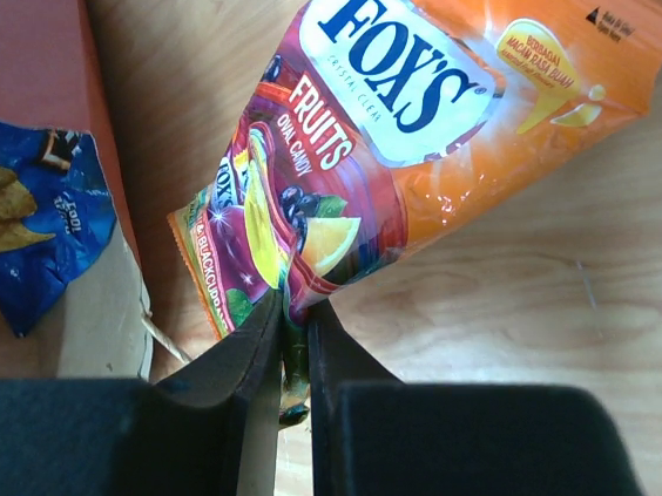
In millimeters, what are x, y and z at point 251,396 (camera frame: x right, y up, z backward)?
(-12, -22, -69)

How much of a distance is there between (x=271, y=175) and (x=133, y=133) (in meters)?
0.19

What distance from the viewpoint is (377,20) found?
0.435ft

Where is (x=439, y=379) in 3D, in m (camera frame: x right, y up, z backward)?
(0.041, -0.049, -0.172)

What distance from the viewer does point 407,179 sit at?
109 millimetres

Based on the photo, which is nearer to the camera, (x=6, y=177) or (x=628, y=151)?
(x=628, y=151)

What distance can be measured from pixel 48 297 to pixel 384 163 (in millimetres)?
377

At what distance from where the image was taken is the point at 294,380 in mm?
130

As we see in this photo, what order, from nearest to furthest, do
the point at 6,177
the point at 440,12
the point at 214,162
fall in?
1. the point at 440,12
2. the point at 214,162
3. the point at 6,177

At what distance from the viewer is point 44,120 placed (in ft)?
0.50

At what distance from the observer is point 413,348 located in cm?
17.8

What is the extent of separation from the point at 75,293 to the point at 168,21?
0.771ft

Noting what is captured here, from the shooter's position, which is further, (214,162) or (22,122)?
(214,162)

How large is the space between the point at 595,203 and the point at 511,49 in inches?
2.21

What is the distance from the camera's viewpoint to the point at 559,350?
144 millimetres

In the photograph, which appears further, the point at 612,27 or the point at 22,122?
the point at 22,122

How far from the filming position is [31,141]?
350 millimetres

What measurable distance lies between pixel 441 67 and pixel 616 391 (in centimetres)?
10.6

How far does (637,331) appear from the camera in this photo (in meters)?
0.13

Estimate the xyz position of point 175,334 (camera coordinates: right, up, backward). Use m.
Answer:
(-0.098, -0.055, -0.286)

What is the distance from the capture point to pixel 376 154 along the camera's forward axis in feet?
0.38

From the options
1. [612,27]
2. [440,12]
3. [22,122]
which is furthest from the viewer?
[22,122]

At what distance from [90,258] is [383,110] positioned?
29.2 cm
